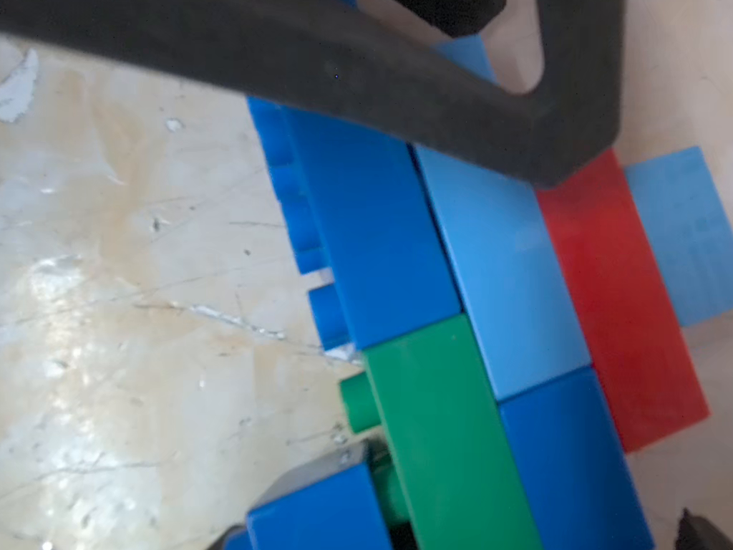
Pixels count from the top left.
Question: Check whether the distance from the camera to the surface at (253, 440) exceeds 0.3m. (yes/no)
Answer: no

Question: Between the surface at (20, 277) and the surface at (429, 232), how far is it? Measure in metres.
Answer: 0.091m

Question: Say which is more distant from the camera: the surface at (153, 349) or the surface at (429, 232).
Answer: the surface at (153, 349)

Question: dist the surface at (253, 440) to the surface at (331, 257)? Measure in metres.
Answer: 0.049m

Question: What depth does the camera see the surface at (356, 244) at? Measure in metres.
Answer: 0.084m

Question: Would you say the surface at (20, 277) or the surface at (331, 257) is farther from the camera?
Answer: the surface at (20, 277)

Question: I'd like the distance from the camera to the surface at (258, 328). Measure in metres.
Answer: 0.116m

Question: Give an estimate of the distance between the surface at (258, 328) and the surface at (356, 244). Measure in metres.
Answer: 0.042m

